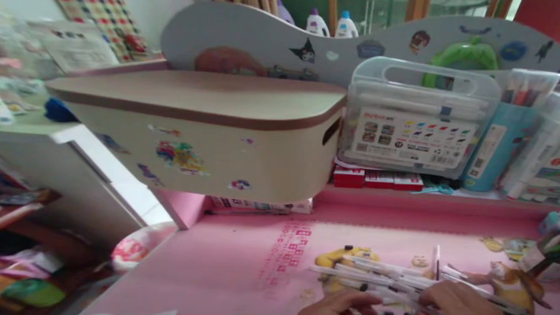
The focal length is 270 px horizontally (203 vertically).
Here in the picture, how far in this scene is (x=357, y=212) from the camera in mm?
477

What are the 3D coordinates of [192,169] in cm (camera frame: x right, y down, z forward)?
(-7.9, 1.8, 30.2)

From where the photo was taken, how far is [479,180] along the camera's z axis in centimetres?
28.6

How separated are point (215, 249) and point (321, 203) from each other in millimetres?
200

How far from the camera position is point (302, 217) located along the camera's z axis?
0.485 metres

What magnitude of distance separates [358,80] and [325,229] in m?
0.314

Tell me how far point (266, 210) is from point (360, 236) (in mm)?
188

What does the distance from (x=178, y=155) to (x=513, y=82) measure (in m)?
0.342

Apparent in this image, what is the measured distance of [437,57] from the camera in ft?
0.987

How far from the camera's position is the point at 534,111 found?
0.735 ft

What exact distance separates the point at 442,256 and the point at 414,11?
7.813 ft

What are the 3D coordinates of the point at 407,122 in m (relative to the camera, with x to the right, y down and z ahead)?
(0.142, -0.056, 0.288)

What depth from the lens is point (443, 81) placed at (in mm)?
310

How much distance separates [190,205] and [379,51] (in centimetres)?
40.6

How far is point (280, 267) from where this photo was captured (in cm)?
38.1

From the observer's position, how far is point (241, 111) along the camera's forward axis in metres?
0.249

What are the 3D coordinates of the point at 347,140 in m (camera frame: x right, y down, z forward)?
(0.080, -0.029, 0.328)

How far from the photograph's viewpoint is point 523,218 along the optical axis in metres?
0.386
